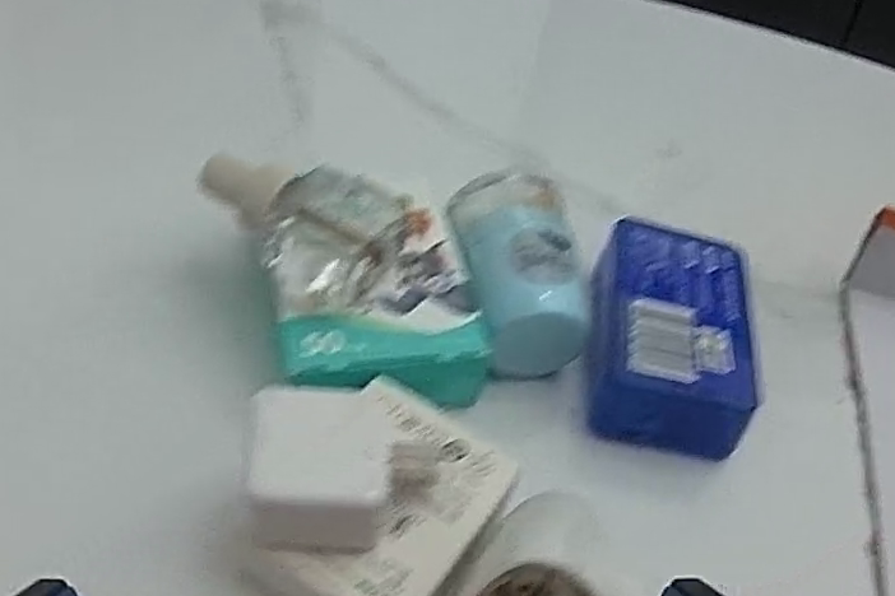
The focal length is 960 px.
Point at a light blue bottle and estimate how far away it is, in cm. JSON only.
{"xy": [524, 282], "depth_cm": 33.2}
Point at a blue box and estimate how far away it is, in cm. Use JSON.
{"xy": [669, 334], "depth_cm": 33.5}
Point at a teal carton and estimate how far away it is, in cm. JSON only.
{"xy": [376, 334], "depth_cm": 32.4}
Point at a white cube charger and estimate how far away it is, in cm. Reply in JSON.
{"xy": [314, 485], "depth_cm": 25.9}
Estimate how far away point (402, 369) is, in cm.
32.3
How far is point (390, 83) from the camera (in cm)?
47.2
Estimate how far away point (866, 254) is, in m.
0.388
